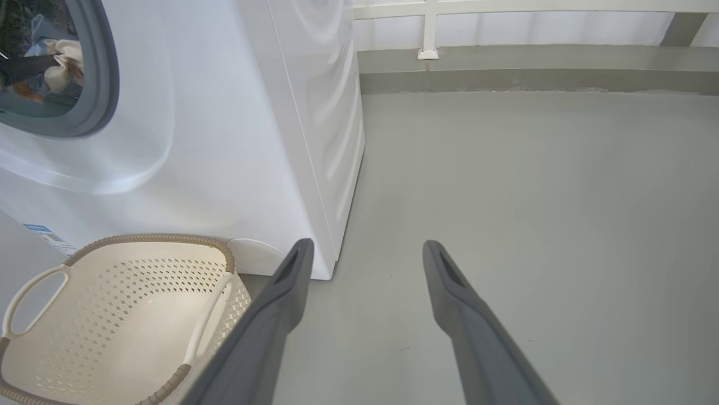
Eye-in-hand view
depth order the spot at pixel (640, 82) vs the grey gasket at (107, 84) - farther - the spot at pixel (640, 82)
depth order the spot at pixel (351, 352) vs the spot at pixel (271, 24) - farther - the spot at pixel (351, 352)
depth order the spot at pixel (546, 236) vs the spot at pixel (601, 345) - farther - the spot at pixel (546, 236)
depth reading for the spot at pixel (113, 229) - 41.0 centimeters
